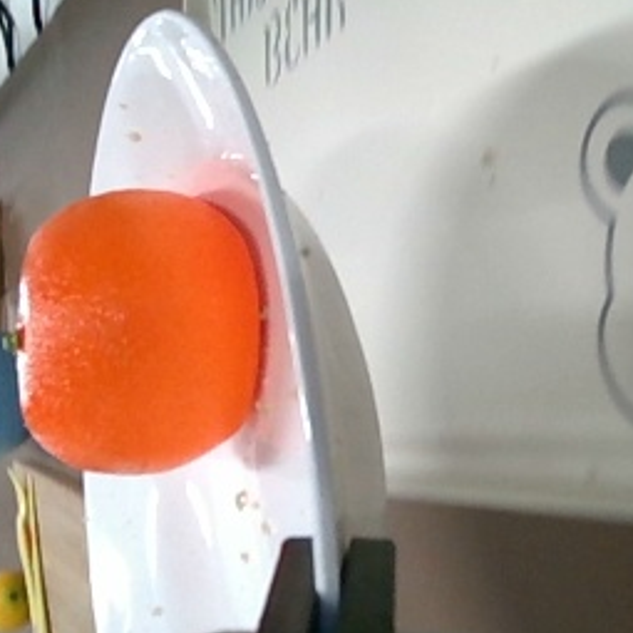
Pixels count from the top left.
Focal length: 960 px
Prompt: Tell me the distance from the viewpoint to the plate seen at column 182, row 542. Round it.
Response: The depth is 25 centimetres.

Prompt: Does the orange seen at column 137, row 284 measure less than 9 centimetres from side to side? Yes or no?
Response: Yes.

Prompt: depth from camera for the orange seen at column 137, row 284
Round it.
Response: The orange seen at column 137, row 284 sits about 21 centimetres away.

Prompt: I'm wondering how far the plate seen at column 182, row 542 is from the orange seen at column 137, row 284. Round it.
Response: About 8 centimetres apart.

